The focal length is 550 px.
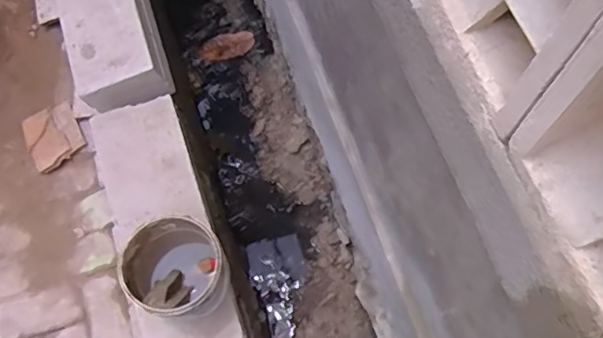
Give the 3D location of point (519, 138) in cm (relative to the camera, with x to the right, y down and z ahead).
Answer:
(17.2, -2.4, 43.4)

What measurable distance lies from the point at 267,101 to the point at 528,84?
142.3 cm

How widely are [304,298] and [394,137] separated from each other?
900 mm

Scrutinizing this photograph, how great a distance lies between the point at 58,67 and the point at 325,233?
86.2cm

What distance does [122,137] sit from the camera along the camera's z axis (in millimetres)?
1250

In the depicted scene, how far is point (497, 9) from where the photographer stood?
1.533 ft

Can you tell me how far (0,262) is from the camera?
1.316 metres

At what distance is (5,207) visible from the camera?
1.380 m

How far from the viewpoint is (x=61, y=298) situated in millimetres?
1290

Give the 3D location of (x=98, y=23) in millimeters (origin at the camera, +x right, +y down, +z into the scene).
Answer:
(-478, -342, 1294)

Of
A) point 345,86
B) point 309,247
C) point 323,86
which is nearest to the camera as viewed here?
point 345,86

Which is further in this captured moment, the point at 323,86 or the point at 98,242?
the point at 98,242

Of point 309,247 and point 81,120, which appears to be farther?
point 309,247

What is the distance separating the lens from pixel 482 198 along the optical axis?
0.516 m

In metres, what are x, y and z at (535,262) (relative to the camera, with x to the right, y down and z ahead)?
(0.187, 0.075, 0.439)

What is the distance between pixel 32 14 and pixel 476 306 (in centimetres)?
138.6

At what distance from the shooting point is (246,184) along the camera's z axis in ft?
5.605

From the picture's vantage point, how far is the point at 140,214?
125.1 centimetres

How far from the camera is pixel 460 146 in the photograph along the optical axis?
1.745 ft

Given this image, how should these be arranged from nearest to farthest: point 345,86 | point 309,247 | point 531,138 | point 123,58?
1. point 531,138
2. point 345,86
3. point 123,58
4. point 309,247

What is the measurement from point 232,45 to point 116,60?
2.015ft

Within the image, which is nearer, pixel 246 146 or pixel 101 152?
pixel 101 152

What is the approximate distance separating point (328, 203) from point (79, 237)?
0.706 metres
